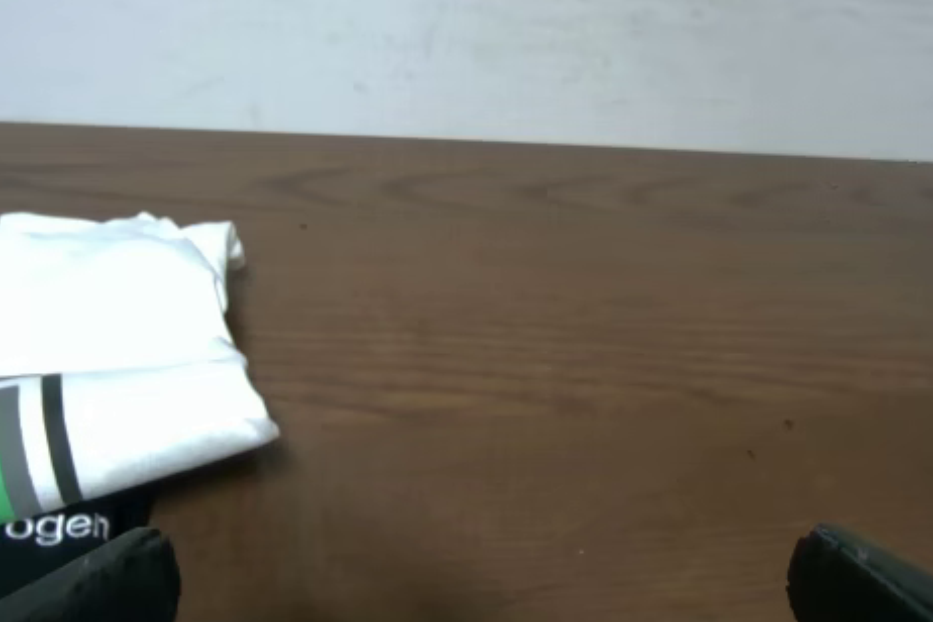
Q: How close are the fingertips to the fabric near (x=45, y=386), distance-wise, in mm? A rough figure will do.
A: 197 mm in a straight line.
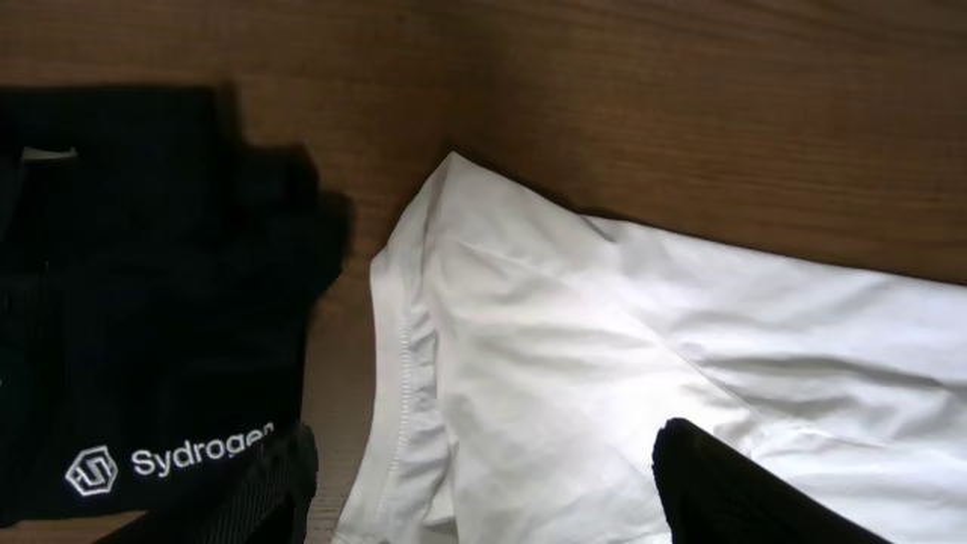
Q: How close are the fingertips to the logo near (x=92, y=473), distance-wise, in mm? A rough figure will do.
A: 225 mm in a straight line.
